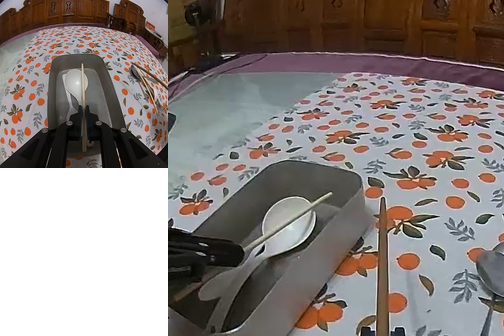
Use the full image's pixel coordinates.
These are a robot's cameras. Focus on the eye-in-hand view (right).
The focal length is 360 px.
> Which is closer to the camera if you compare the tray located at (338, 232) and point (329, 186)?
tray located at (338, 232)
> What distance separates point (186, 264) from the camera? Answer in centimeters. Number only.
19.5
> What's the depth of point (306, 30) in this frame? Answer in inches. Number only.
65.2
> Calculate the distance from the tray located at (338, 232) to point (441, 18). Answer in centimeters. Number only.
122.9
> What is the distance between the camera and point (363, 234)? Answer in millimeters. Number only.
354
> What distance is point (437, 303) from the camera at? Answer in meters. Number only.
0.269
